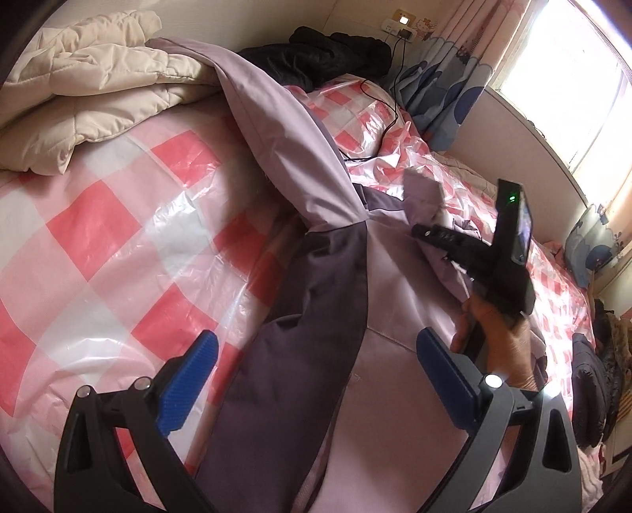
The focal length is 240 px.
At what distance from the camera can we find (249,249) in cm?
25.3

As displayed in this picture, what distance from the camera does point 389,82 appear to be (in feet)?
2.33

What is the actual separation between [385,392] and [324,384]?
58 mm

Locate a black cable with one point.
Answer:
(396, 113)

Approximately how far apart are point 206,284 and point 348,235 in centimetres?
14.9

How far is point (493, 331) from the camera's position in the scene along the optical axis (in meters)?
0.16

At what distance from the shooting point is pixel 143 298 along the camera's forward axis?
147 millimetres

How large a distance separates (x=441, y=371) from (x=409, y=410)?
13.9cm

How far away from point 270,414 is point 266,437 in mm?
19

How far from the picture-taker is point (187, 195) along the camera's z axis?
0.602ft

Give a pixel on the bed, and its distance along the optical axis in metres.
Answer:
[119, 237], 0.127 metres

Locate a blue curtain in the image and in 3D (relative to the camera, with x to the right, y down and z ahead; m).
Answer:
(446, 79), at (0.489, -0.699, 0.623)

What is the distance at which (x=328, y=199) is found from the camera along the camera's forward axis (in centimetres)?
24.7

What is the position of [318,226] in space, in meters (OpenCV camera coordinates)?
(0.002, -0.039, 0.246)

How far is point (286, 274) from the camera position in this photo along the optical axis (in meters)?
0.24

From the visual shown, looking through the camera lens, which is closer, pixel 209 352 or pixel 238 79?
pixel 209 352

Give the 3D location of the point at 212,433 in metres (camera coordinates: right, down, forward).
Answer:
(-0.075, 0.121, 0.133)

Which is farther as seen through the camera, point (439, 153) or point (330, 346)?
point (439, 153)

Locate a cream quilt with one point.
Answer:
(91, 79)

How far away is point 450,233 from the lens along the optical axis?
0.723 ft

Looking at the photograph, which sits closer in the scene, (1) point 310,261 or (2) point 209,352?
(2) point 209,352
